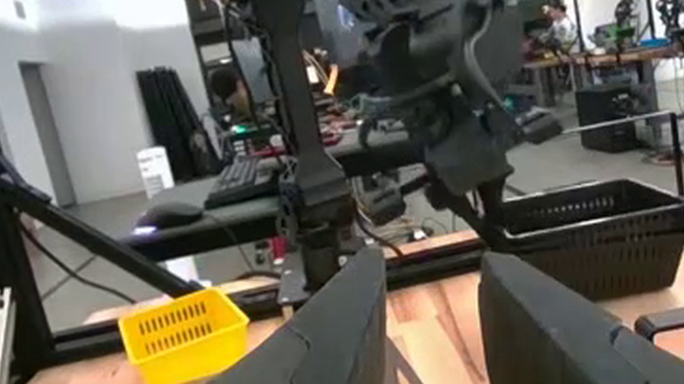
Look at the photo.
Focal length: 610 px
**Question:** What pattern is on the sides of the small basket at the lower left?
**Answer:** Its sides have rows of narrow slots.

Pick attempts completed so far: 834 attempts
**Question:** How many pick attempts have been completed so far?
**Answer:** So far, 834 pick attempts have been completed.

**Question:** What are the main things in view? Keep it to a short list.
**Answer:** Two baskets, robot arm, keyboard, mouse, gripper fingers, cables

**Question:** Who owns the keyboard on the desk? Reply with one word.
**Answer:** Unknown

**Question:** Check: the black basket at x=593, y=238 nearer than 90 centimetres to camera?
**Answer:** yes

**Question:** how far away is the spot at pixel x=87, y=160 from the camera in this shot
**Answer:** approximately 522 centimetres

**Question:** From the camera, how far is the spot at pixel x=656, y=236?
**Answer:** approximately 54 centimetres

